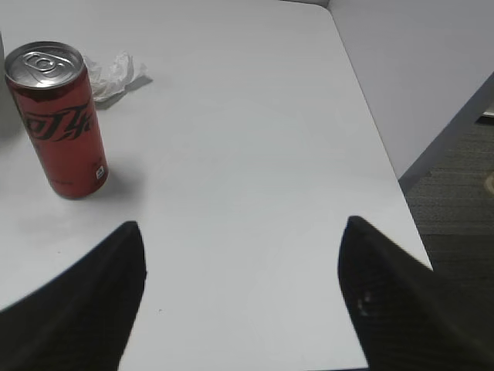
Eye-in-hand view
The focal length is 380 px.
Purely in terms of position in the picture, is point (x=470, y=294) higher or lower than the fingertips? In the picture, point (x=470, y=294) appears lower than the fingertips.
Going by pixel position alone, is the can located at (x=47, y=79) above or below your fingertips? The can located at (x=47, y=79) appears above the fingertips in the picture.
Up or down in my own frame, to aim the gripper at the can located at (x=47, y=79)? Move up.
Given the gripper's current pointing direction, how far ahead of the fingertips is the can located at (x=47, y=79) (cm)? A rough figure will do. Around 18 cm forward.
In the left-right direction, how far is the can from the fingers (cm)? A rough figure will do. Best guess: 14 cm to the left.
